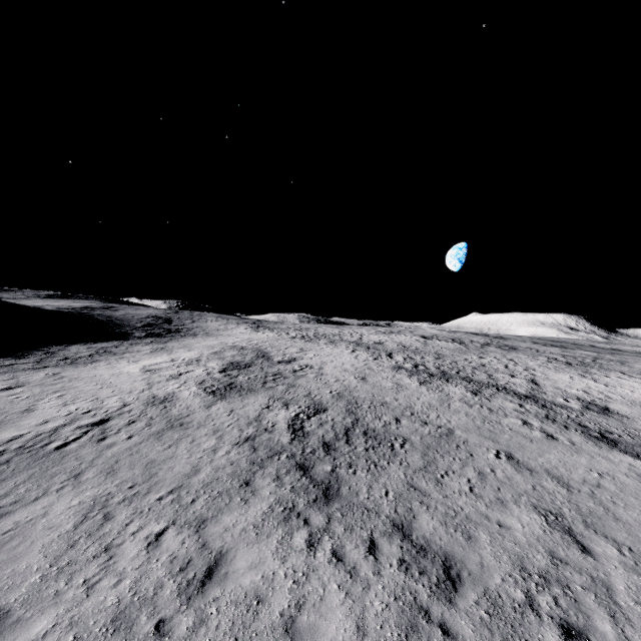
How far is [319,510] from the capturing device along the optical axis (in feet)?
32.7

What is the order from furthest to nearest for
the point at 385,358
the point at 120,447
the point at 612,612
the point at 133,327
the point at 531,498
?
the point at 133,327
the point at 385,358
the point at 120,447
the point at 531,498
the point at 612,612

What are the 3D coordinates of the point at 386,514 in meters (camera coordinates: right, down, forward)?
(2.03, 5.99, 9.91)

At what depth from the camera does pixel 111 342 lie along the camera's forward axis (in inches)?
1596

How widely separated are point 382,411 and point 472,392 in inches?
331

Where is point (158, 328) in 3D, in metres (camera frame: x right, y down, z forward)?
(-28.45, 1.32, 56.38)

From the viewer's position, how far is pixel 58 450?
12.6 m

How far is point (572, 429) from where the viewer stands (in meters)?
16.6

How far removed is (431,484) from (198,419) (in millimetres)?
11149

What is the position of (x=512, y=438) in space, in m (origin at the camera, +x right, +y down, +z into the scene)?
(9.22, 5.65, 15.40)

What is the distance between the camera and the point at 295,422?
16.3m

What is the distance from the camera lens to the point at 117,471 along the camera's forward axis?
11.5 meters

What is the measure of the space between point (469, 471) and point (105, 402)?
61.1 ft

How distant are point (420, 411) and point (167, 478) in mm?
13341

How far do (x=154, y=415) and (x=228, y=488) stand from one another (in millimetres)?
7763

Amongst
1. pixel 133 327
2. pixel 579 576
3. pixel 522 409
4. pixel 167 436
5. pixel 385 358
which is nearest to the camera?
pixel 579 576

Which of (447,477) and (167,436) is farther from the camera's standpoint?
(167,436)

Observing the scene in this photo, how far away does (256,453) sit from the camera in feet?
43.1

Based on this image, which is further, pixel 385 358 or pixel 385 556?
pixel 385 358

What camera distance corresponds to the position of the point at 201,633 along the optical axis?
6.38 meters

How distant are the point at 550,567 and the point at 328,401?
12760mm

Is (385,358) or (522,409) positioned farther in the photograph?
(385,358)

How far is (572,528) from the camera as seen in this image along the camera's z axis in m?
9.56
